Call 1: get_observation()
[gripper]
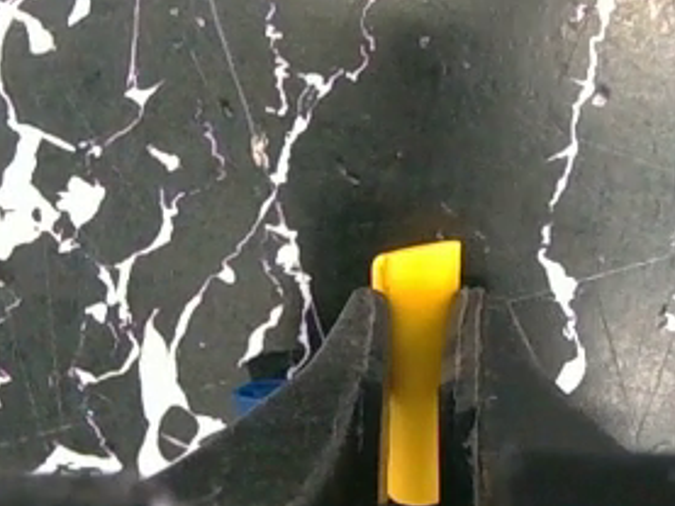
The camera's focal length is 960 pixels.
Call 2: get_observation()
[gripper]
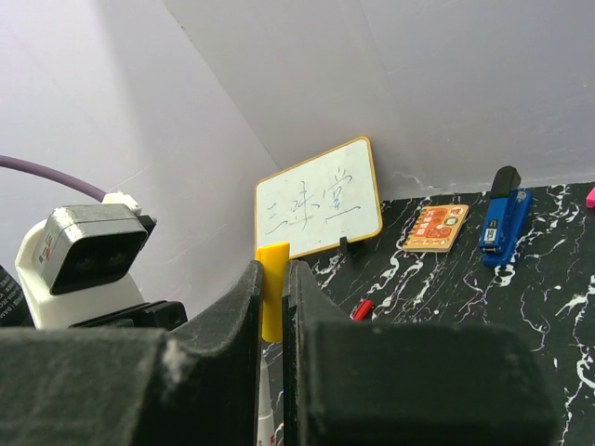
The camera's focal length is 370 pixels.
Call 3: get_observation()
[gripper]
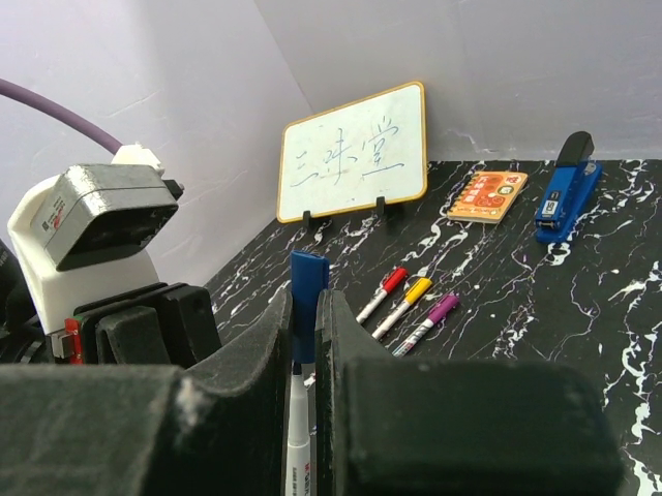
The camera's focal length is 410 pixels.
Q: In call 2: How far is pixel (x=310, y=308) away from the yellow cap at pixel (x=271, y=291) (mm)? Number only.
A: 55
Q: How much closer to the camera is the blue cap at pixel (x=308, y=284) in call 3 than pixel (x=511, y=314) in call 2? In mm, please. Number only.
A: 264
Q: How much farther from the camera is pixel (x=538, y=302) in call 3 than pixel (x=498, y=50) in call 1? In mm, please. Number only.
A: 274
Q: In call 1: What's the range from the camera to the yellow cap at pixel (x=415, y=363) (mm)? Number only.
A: 143
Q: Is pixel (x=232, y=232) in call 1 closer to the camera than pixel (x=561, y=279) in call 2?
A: Yes
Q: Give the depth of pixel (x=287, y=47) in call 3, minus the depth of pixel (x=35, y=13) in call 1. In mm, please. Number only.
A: 676
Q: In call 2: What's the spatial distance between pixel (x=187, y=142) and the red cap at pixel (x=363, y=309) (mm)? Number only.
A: 542
